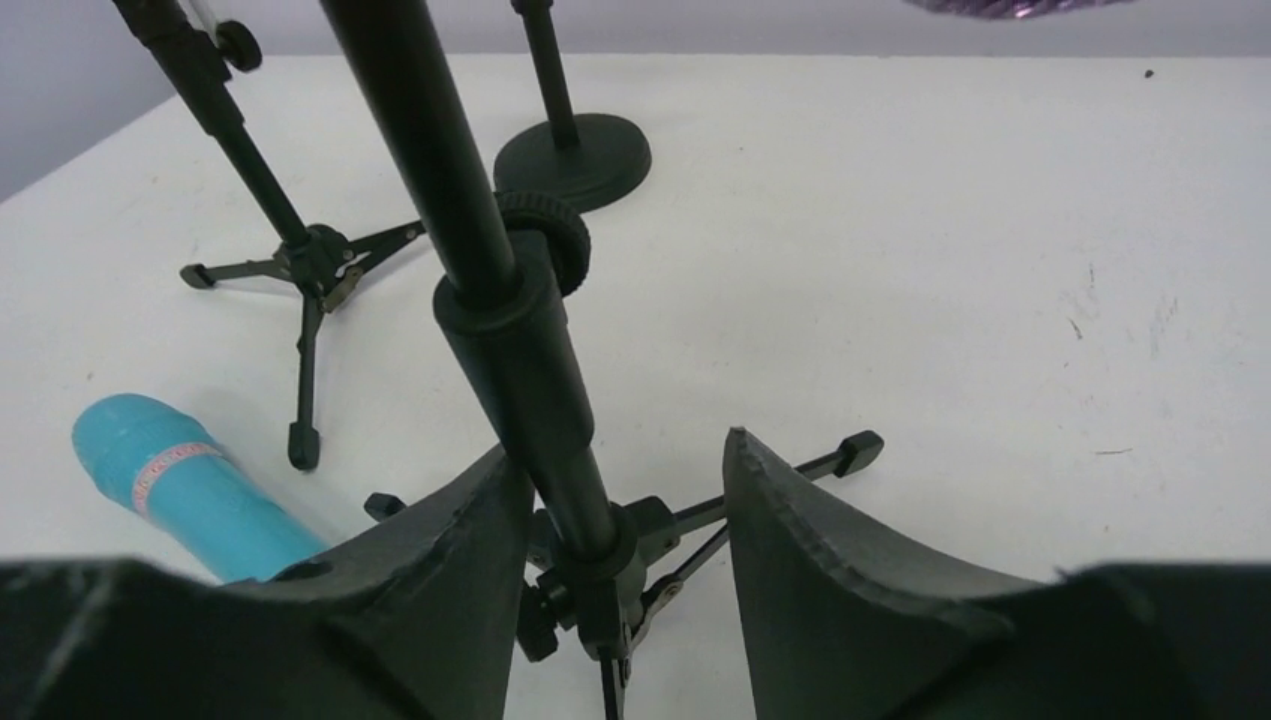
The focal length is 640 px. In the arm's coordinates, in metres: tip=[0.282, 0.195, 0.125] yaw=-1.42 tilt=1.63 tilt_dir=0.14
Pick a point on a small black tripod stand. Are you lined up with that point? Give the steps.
Small black tripod stand: at (319, 261)
Going straight down, the gripper lands at: (624, 439)
Gap right in the picture: about -0.186 m
Gap up in the picture: about 0.194 m
Picture right, in the arm's axes = (cos(yaw), sin(yaw)) = (cos(-1.42), sin(-1.42)) = (0.150, -0.989)
Picture up, in the arm's axes = (-sin(yaw), cos(yaw)) = (0.989, 0.150)
Move = gap right * picture right + gap up * picture up = -0.186 * (0.150, -0.989) + 0.194 * (0.989, 0.150) = (0.164, 0.213) m
Goal = tip + move = (0.282, 0.195) + (0.164, 0.213) = (0.446, 0.408) m
Distance to move = sqrt(0.164^2 + 0.213^2) = 0.269 m
Lined up (within 0.02 m)? 0.269 >= 0.02, so no
